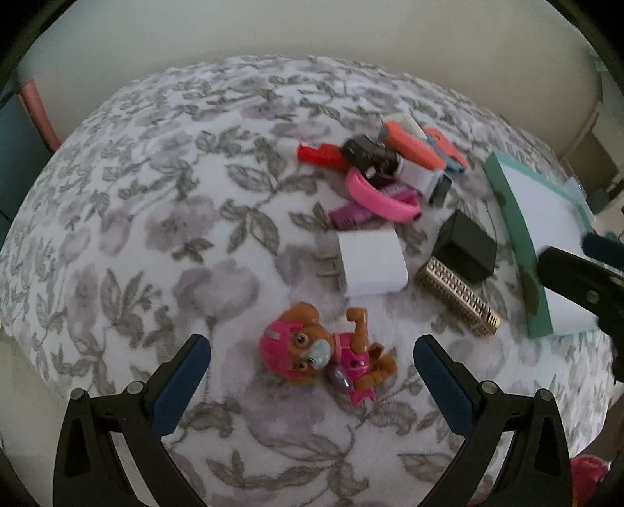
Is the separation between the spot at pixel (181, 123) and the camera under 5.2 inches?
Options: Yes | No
No
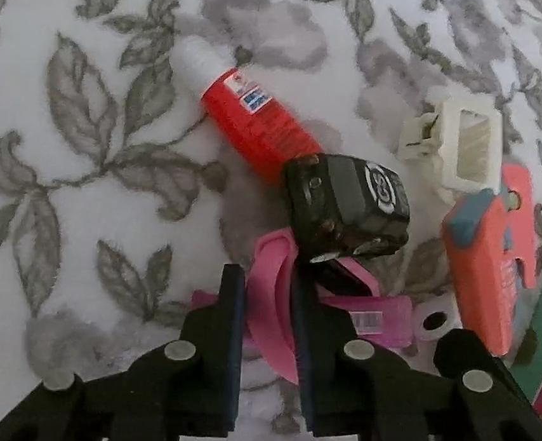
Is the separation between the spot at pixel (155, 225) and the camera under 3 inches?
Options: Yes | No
No
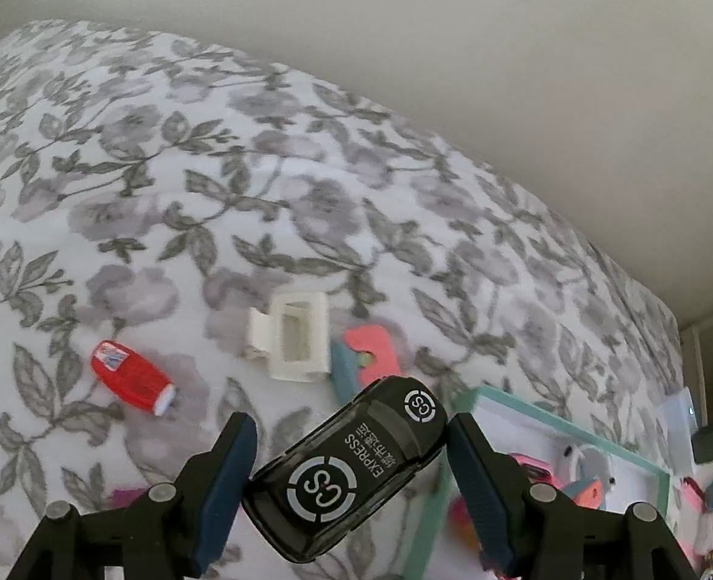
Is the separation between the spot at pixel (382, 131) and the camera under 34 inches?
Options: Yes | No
Yes
